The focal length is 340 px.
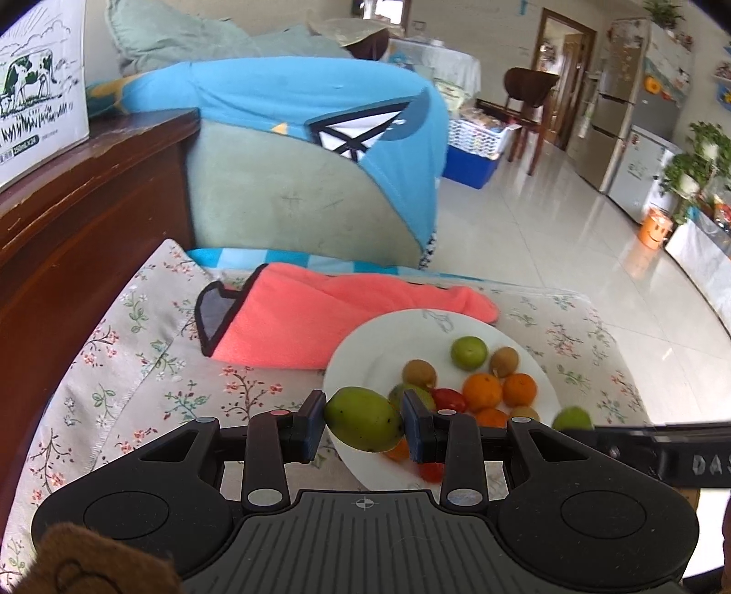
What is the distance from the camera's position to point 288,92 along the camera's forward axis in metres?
0.301

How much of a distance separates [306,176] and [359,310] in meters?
0.175

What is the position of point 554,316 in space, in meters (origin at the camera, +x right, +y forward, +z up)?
(0.240, 0.389, 0.000)

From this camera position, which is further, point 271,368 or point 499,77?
point 499,77

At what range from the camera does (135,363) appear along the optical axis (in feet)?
0.810

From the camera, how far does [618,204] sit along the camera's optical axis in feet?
7.040

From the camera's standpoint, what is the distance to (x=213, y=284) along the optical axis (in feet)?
1.087

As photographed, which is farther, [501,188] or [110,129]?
[501,188]

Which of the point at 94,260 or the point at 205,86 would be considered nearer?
the point at 94,260

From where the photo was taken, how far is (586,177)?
2555 millimetres

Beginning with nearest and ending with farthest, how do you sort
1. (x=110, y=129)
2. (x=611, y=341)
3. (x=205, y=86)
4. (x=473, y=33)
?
(x=110, y=129) → (x=205, y=86) → (x=611, y=341) → (x=473, y=33)

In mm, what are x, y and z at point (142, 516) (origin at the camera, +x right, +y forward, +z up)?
(-42, 46, -38)

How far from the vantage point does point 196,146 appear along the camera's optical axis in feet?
1.139

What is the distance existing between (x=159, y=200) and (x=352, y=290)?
243mm

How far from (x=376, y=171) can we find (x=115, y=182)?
0.888 feet

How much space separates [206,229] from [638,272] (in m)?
1.905

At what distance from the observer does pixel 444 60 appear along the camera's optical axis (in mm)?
1763

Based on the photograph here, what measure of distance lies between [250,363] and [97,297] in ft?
0.538

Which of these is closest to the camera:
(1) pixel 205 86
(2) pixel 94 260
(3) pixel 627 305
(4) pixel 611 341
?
(2) pixel 94 260

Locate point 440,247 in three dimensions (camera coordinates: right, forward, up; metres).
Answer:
(0.255, 1.138, 0.236)

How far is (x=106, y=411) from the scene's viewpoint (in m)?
0.213

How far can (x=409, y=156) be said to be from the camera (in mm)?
340

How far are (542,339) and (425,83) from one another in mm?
313
